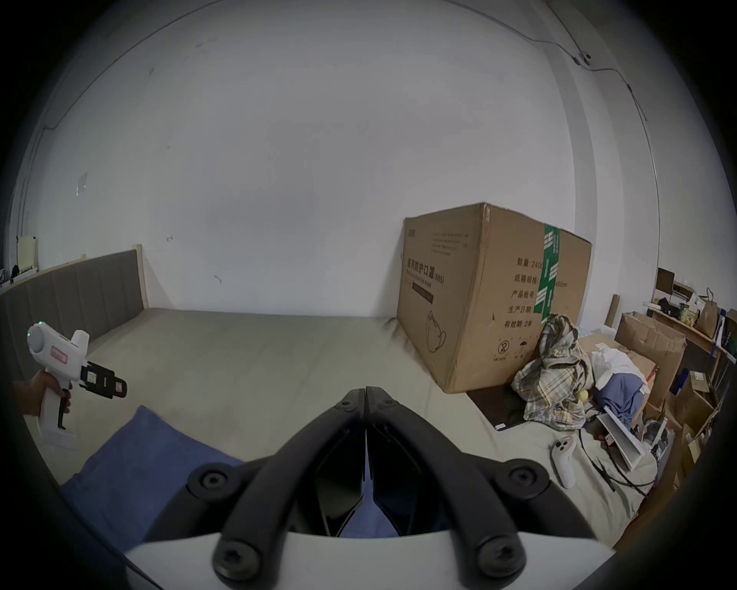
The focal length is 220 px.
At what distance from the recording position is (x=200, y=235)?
872mm

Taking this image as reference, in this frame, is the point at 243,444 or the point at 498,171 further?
the point at 498,171

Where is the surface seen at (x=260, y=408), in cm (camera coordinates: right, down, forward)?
(-25.4, 26.3, 42.7)

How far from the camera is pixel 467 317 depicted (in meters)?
0.486

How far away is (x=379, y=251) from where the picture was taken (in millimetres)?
1029

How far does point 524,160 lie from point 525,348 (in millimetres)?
1213

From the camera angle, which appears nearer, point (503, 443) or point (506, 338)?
point (503, 443)

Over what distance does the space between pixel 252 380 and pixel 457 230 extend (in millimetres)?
691

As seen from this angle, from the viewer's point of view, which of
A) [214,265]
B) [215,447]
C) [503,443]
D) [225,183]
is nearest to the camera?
[215,447]

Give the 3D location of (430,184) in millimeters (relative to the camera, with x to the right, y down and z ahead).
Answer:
(303, -548, 964)

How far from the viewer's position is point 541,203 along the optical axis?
1059mm

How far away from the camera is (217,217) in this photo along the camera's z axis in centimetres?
86.6

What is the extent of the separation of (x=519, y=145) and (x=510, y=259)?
1.155 m

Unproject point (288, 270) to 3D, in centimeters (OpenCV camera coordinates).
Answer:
(-38.3, -12.0, 99.1)

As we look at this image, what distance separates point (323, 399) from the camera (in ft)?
1.609

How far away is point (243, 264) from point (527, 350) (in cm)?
121.7

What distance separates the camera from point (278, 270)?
3.224 feet

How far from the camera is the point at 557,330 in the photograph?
1.568 ft

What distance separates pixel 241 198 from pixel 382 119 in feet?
2.581

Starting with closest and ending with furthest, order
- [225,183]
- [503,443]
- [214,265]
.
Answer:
[503,443], [225,183], [214,265]

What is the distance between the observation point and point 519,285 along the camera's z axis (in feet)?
1.555

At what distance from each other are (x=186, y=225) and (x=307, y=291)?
76.8cm

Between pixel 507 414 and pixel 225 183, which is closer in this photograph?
pixel 507 414
